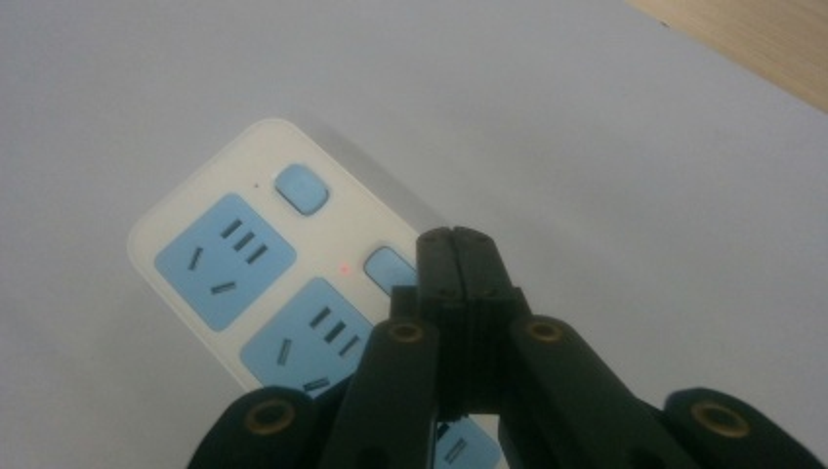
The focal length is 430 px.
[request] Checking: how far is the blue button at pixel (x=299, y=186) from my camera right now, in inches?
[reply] Looks like 5.6 inches.
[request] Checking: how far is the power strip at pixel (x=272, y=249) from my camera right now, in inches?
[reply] Looks like 5.4 inches.
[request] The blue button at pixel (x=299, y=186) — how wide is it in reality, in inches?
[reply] Just about 0.5 inches.
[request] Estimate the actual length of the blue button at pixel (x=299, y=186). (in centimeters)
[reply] Maybe 1.8 centimeters.
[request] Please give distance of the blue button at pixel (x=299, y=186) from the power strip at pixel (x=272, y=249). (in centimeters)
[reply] Looks like 2.3 centimeters.
